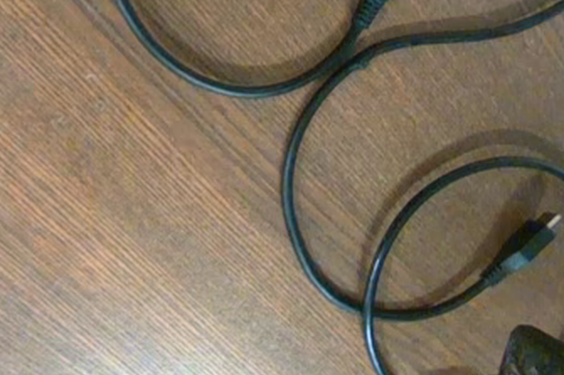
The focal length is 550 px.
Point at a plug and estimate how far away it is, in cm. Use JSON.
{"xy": [536, 234], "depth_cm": 29.9}
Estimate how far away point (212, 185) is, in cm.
25.9
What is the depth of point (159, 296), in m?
0.260
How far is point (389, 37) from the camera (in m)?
0.269
